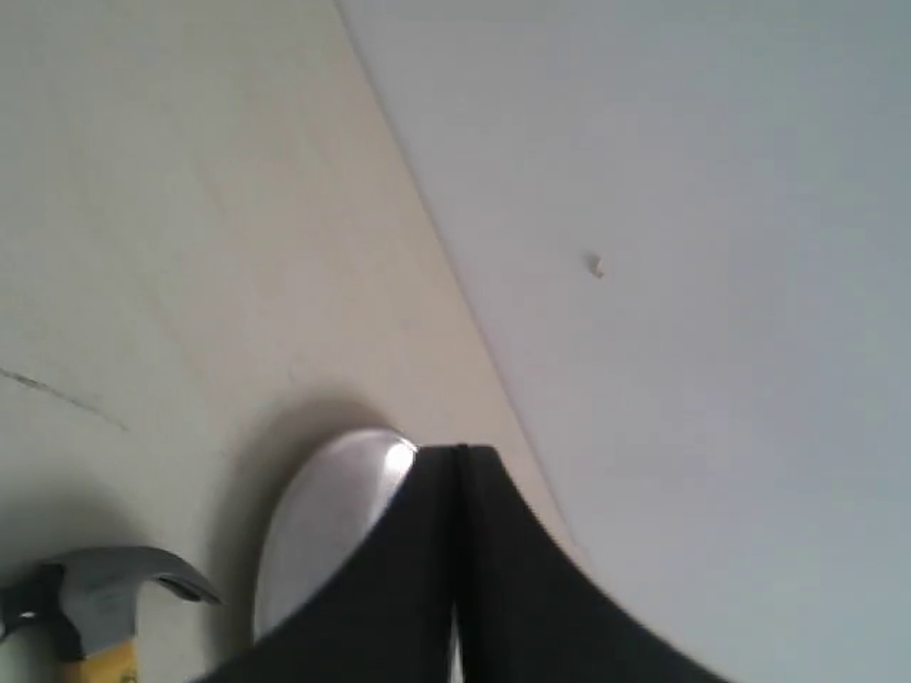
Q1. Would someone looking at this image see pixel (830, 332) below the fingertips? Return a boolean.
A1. false

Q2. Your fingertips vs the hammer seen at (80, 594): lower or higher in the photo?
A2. higher

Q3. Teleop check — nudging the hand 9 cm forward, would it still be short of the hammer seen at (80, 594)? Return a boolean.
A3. true

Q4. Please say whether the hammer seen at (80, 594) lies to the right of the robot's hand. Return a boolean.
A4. false

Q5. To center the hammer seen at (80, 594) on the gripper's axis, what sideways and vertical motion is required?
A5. 14.6 cm left, 12.8 cm down

